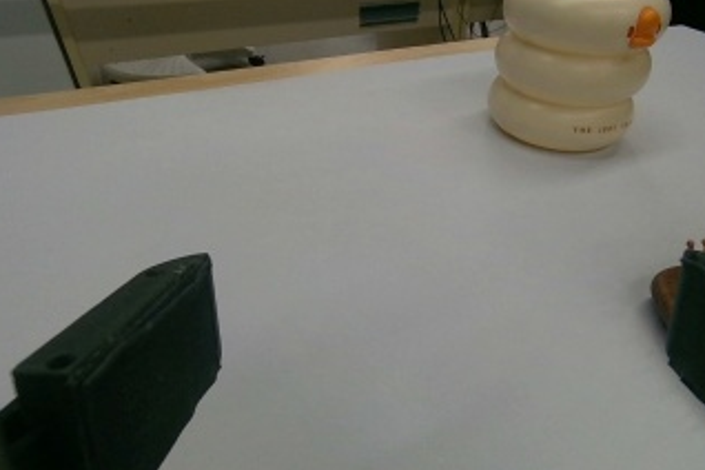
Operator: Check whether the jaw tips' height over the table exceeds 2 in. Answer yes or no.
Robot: yes
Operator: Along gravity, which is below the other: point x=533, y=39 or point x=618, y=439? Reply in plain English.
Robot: Point x=618, y=439 is lower.
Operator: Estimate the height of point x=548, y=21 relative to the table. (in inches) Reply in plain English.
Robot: Its height is 3.3 in.
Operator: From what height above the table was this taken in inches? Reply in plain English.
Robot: The camera is at 6.1 in.
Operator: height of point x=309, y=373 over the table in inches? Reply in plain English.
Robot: It's 0.0 in up.
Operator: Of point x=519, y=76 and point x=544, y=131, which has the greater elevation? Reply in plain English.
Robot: It's point x=519, y=76.
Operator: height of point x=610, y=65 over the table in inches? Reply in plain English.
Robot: It's 2.5 in up.
